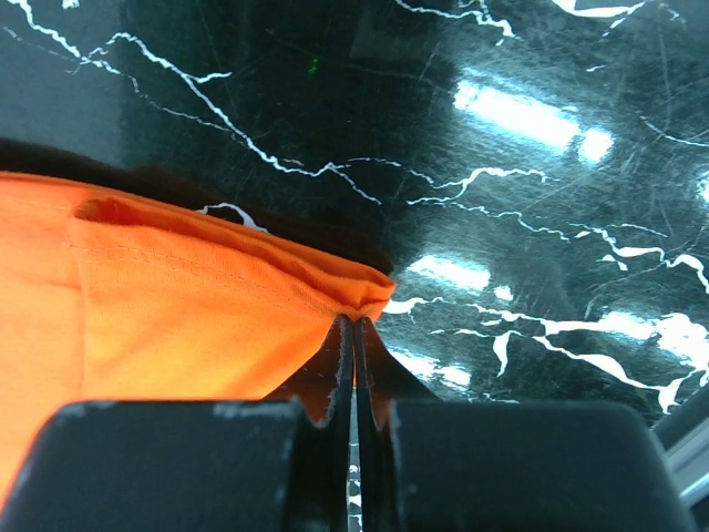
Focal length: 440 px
Of the surface at column 581, row 203 and the surface at column 597, row 311, the one sitting further away is the surface at column 597, row 311.
The straight-line distance between the surface at column 172, row 177 and the surface at column 581, row 203 is 5.1 inches.
Measured from the camera, the farther of the surface at column 172, row 177 and the surface at column 160, row 370 is the surface at column 160, row 370.
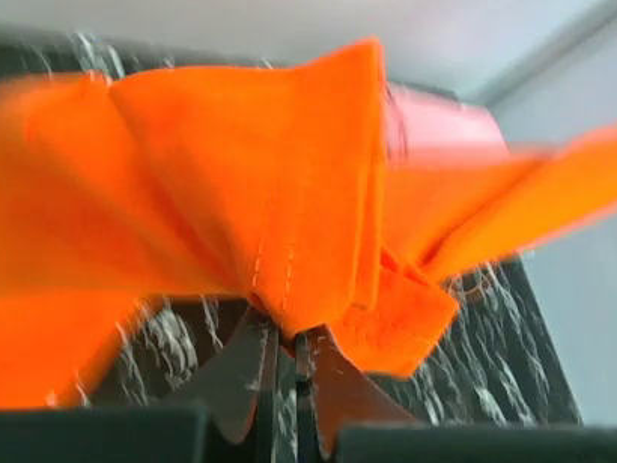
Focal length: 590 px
Of the surface at column 402, row 110 and the surface at column 300, row 2, the one sitting further away is the surface at column 402, row 110.
The straight-line distance between the surface at column 510, row 334 and the surface at column 300, row 2 is 20.4 inches.
Measured from the camera, the farther of the surface at column 411, row 127 and the surface at column 349, row 441 is the surface at column 411, row 127.
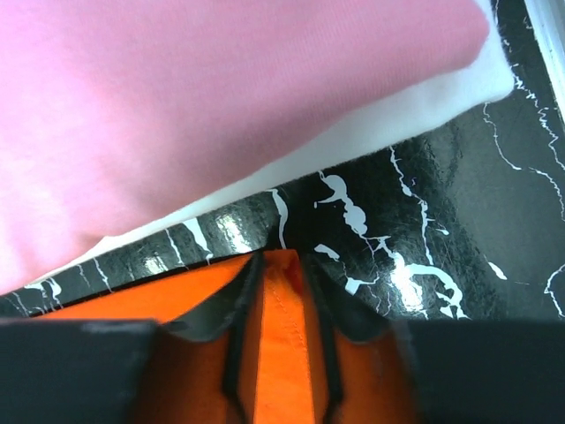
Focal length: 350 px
Of the surface at column 333, row 366 and the surface at column 139, row 314, the one sitting further away is the surface at column 139, row 314.
The straight-line distance between the surface at column 139, row 314 and the surface at column 333, row 366 is 5.8 inches.
Measured from the camera, the farther of the surface at column 493, row 343 and the surface at column 49, row 132 is the surface at column 49, row 132.
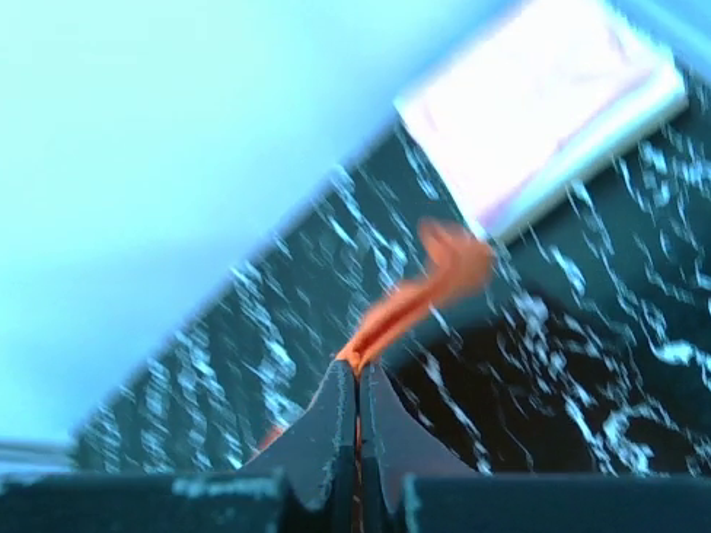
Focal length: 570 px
Of the surface at column 499, row 347 and the surface at column 197, row 169, the one sitting further away is the surface at column 197, row 169.
The straight-line distance between the surface at column 510, row 139 and the surface at column 91, row 50 is 17.2 inches.
Measured from the camera, the farther of the surface at column 315, row 168 and the surface at column 656, row 67 is the surface at column 315, row 168.
